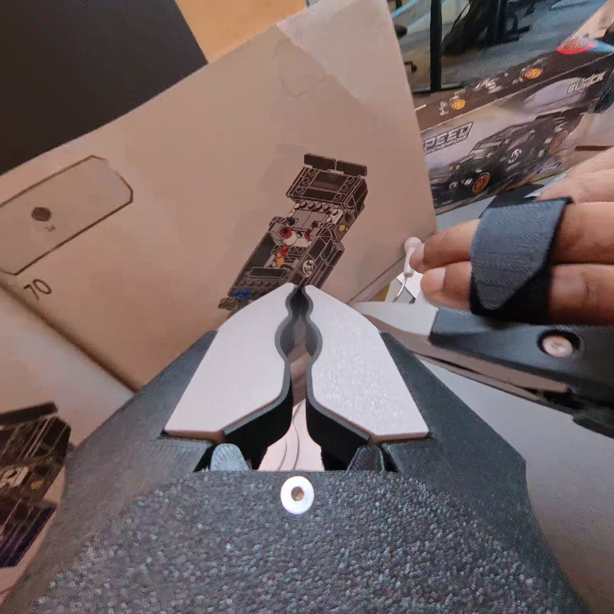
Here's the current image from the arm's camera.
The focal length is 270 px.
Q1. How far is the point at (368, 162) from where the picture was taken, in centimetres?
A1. 13.8 centimetres

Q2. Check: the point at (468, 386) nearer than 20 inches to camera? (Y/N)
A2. Y

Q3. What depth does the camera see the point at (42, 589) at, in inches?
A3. 1.6 inches

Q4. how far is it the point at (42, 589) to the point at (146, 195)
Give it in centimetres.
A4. 10.8 centimetres

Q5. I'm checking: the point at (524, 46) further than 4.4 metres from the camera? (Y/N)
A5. N

